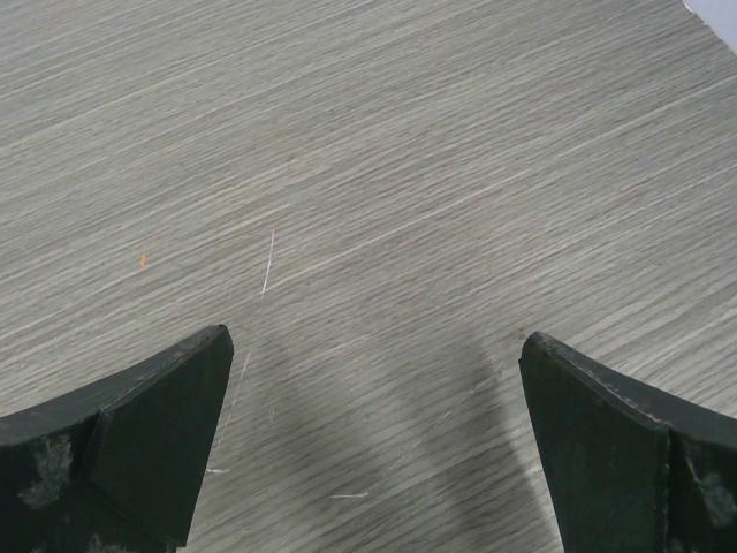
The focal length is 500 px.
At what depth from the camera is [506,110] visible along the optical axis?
0.230 meters

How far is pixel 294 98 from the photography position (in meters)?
0.242

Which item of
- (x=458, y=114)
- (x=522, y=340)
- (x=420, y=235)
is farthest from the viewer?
(x=458, y=114)

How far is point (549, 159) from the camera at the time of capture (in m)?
0.217

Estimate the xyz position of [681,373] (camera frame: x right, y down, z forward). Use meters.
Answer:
(0.114, 0.036, 0.176)

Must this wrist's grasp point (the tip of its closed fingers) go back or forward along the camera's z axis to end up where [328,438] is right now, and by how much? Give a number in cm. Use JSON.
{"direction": "forward", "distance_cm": 2.8}

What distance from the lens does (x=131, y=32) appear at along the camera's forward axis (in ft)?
0.886

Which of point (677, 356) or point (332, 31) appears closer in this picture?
point (677, 356)

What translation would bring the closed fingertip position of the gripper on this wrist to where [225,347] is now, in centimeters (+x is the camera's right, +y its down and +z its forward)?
(-4.5, 0.2, 0.4)

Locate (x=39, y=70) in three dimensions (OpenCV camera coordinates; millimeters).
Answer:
(-172, -107, 264)

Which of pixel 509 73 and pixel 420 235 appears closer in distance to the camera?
pixel 420 235

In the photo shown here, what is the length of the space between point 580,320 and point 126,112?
23.1 centimetres

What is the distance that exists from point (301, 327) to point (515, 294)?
0.085m

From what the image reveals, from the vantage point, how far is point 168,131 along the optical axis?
0.240 metres

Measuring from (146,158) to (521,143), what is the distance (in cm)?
17.2

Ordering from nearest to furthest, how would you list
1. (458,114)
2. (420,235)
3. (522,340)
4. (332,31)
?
1. (522,340)
2. (420,235)
3. (458,114)
4. (332,31)

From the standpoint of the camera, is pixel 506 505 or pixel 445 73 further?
pixel 445 73

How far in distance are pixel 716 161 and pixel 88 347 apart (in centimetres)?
27.4

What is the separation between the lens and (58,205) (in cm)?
22.8

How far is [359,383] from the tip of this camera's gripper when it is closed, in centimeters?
4.1

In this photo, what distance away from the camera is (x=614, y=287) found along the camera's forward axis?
0.191 meters

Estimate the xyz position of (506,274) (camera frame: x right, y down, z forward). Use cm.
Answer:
(5.5, -0.1, 19.7)

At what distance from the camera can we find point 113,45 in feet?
0.877

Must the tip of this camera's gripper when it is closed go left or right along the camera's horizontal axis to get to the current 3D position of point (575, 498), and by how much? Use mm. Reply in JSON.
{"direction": "right", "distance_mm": 44}

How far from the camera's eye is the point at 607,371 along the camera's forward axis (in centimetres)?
10.6

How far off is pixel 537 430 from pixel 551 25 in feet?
0.687

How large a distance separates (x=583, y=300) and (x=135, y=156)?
0.208 meters
